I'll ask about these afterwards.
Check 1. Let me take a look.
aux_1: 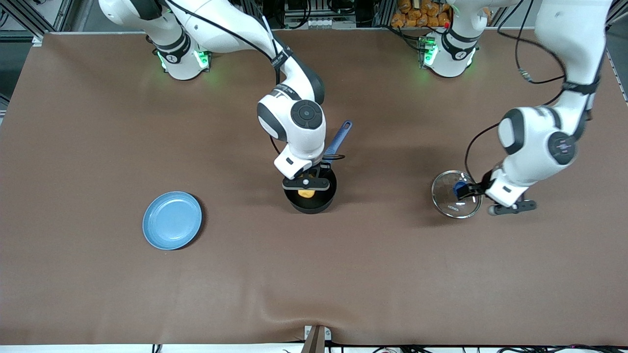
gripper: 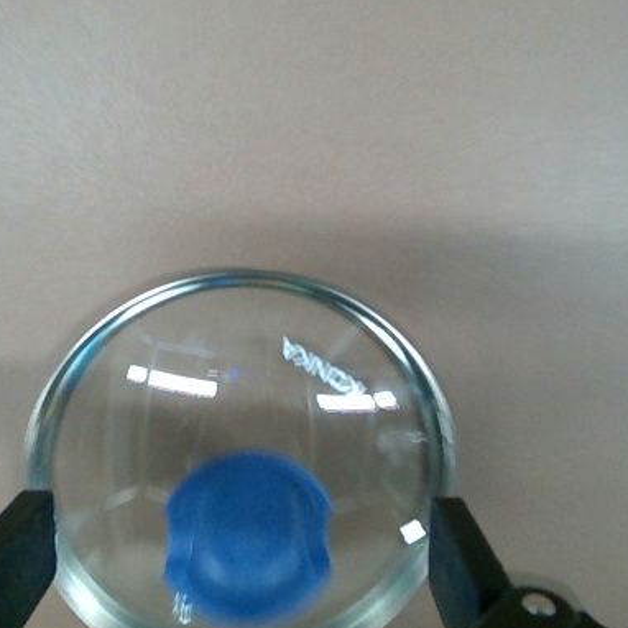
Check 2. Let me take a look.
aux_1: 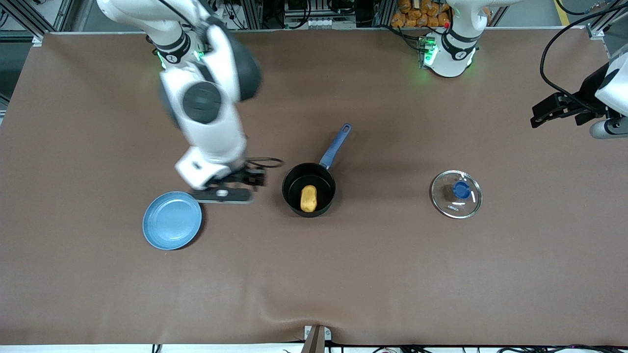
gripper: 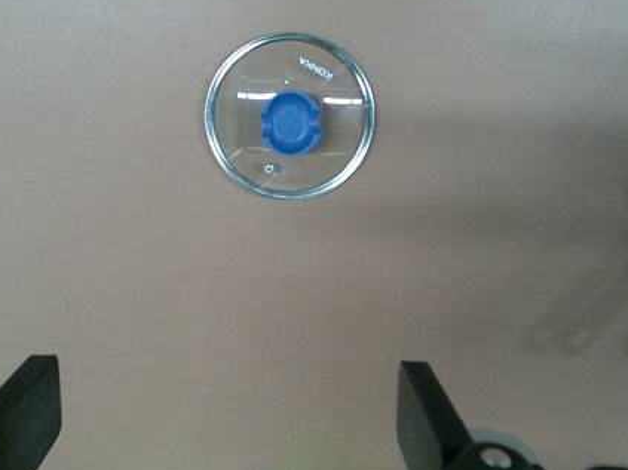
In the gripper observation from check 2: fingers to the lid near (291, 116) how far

~15.5 inches

